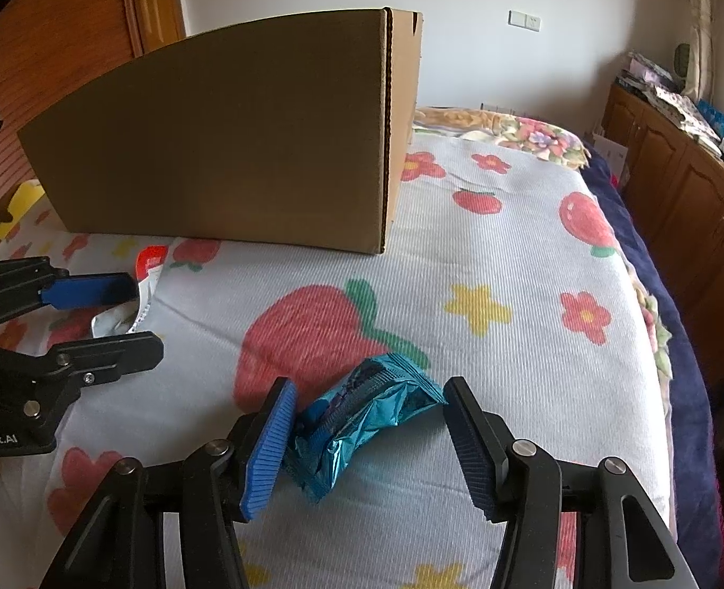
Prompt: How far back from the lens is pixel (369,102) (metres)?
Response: About 0.111 m.

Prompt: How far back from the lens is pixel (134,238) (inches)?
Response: About 7.9 in.

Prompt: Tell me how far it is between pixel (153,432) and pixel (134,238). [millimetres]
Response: About 157 mm.

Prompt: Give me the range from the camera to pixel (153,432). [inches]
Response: About 4.4 in.

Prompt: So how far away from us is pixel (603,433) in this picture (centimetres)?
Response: About 10.6 cm.

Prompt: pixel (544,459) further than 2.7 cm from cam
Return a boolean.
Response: True

